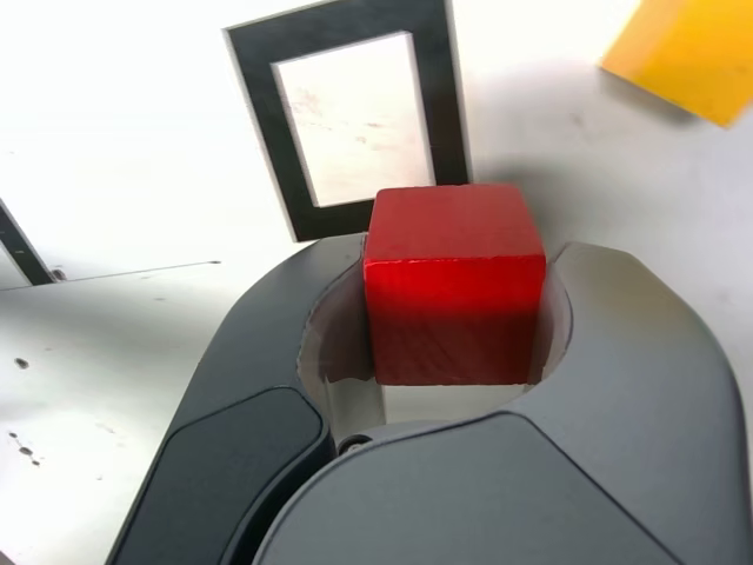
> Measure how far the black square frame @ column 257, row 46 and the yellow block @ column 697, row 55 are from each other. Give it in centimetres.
Around 17.0 cm
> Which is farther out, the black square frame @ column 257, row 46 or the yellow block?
The black square frame
